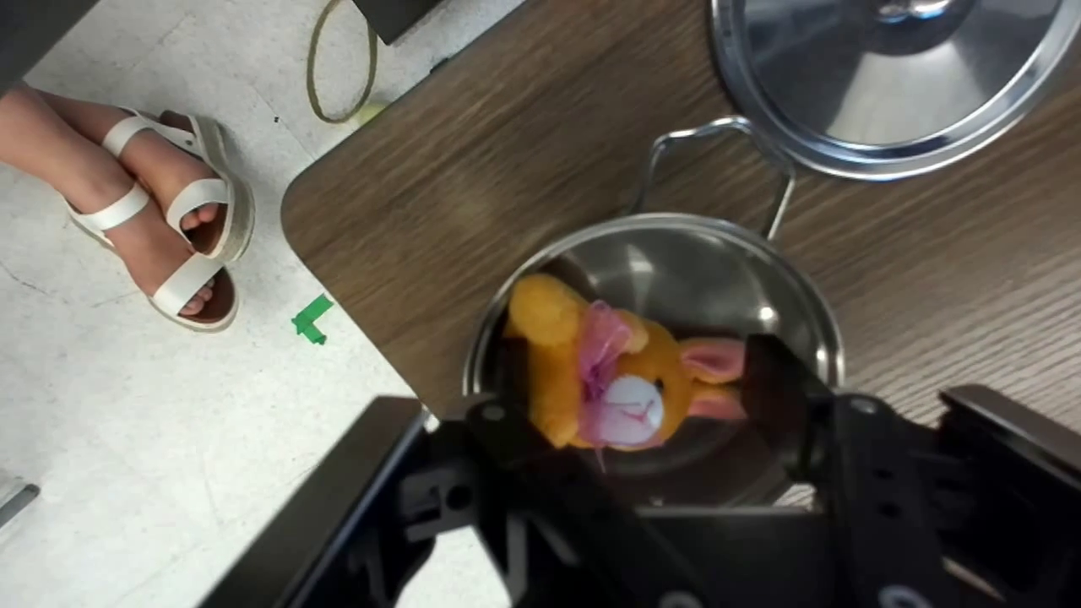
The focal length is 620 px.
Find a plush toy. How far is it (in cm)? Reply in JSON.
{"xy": [664, 358], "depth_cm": 15.3}
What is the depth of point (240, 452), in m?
1.03
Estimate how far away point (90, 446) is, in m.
1.03
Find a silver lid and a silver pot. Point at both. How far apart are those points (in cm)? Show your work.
Silver lid: pixel (887, 92), depth ≈ 15.4 cm
Silver pot: pixel (700, 262), depth ≈ 16.3 cm
Gap in the image plane ≈ 6.0 cm
Depth gap = 16.3 - 15.4 = 0.9 cm
Total distance = √(gap in the image plane² + depth gap²) = √(6.0² + 0.9²) = 6.1 cm
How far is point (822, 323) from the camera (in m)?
0.16
